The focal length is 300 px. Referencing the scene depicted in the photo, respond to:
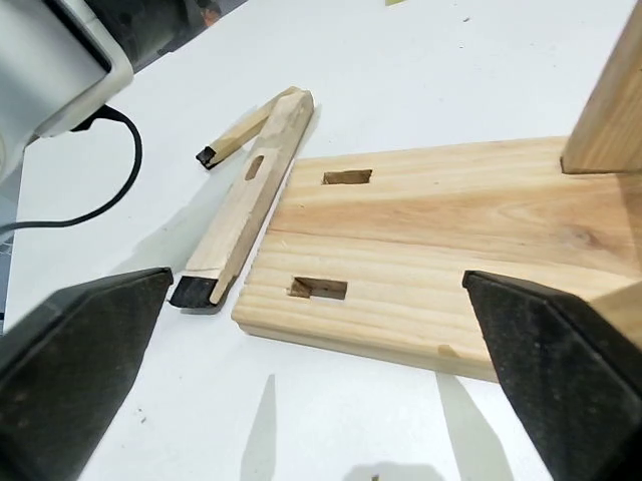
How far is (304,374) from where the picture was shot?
17.0cm

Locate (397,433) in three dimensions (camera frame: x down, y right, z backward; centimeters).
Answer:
(8.2, 3.6, -14.2)

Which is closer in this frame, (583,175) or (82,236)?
(583,175)

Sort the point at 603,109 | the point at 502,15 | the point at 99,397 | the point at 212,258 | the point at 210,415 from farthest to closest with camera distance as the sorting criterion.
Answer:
the point at 502,15 → the point at 212,258 → the point at 210,415 → the point at 603,109 → the point at 99,397

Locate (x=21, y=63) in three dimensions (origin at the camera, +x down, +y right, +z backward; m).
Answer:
(-0.087, -0.133, -0.132)

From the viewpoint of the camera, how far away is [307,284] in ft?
0.617

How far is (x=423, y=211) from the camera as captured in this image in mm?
181

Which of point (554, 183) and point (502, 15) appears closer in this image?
point (554, 183)

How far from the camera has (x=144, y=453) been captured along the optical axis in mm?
175

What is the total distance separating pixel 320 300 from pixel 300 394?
0.051m

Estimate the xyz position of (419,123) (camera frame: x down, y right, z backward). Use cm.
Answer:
(-11.3, 8.4, -25.6)

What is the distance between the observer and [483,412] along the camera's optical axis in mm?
137

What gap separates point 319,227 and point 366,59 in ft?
0.827

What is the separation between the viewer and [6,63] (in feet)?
0.421

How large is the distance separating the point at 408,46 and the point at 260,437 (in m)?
0.384

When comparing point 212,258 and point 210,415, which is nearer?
point 210,415

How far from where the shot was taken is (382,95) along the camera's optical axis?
295mm

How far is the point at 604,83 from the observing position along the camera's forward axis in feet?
0.430

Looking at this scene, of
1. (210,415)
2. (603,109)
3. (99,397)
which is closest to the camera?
(99,397)

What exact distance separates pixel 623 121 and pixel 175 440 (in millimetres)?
274

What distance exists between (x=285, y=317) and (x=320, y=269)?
3.5 cm

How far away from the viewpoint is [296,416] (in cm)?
15.9

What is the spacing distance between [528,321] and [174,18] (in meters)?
0.236
